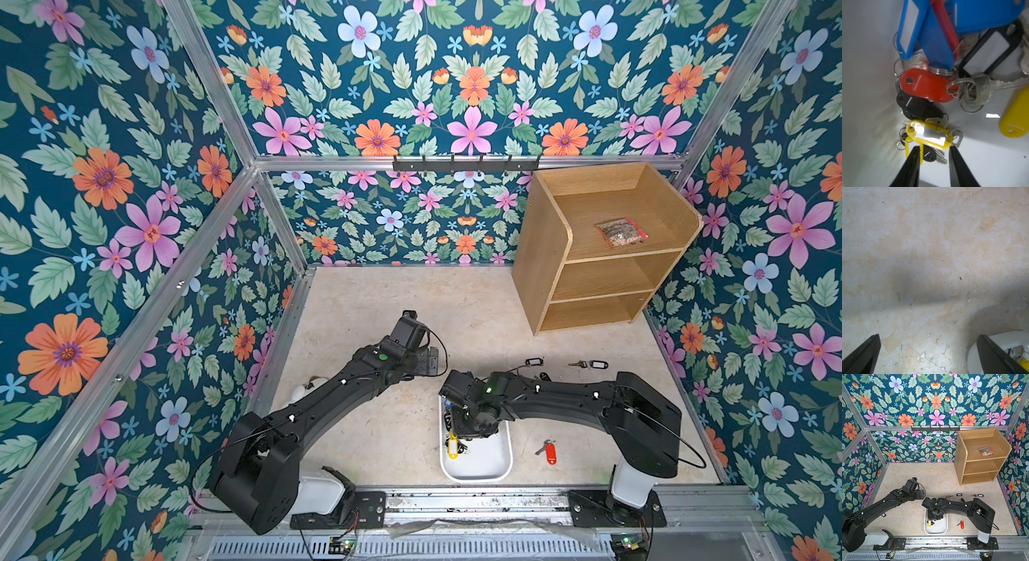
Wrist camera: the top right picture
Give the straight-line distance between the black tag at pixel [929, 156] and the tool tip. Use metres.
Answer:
0.035 metres
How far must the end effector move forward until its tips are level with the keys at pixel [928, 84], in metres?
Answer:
0.010 metres
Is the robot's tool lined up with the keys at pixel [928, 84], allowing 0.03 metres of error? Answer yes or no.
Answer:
no
